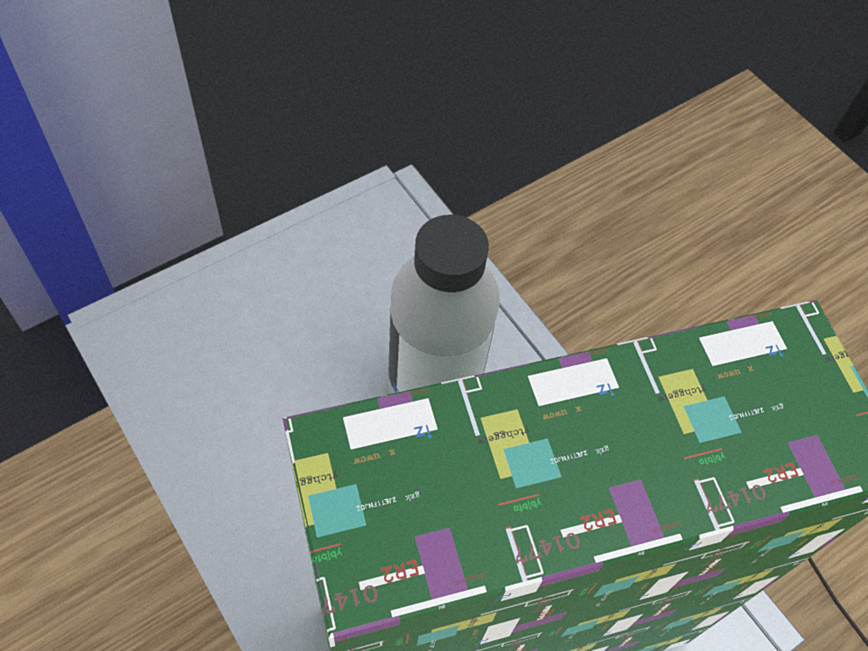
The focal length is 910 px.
- Compute the depth of the bottle at x=442, y=306 in camera coordinates. Round it.
- 38 cm
- So how far away from us is the box at x=585, y=491 in this picture? Round it.
- 23 cm
- Using depth, how far is the box at x=585, y=491 from the bottle at x=442, y=306? Round it.
- 16 cm
